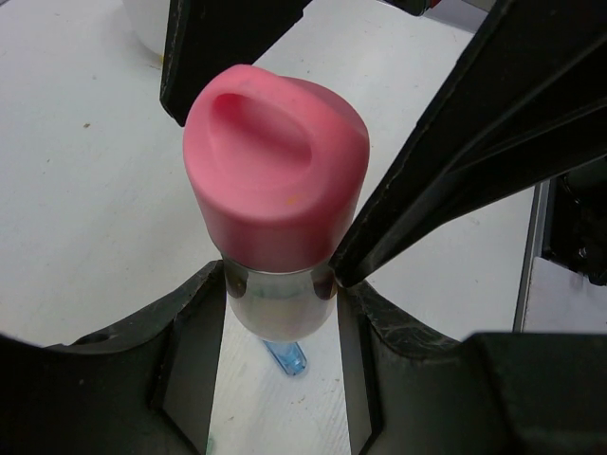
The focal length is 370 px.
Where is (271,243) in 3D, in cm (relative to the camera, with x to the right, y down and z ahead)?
(-0.5, 0.3, 8.2)

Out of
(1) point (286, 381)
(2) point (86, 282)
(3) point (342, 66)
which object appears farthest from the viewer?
(3) point (342, 66)

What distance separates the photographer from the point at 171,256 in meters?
0.345

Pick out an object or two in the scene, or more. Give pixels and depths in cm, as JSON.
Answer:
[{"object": "pink-capped glue stick", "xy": [276, 175], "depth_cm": 7.4}]

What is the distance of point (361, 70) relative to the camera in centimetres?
48.0

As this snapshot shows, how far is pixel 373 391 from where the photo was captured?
0.253 ft

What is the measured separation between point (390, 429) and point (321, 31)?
54.0 cm

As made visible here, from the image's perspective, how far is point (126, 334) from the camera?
79 mm

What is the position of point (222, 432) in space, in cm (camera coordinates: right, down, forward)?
(-5.7, 15.5, 28.5)

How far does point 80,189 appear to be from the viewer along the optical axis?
1.207 ft

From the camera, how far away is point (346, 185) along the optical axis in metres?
0.075

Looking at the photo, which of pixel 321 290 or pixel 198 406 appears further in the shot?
pixel 321 290

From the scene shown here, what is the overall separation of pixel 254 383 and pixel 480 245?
25.8 centimetres

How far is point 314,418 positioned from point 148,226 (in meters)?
0.228

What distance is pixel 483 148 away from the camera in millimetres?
70

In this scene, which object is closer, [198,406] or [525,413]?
[525,413]

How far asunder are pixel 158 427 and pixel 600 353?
0.075m

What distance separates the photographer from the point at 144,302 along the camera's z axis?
324 mm
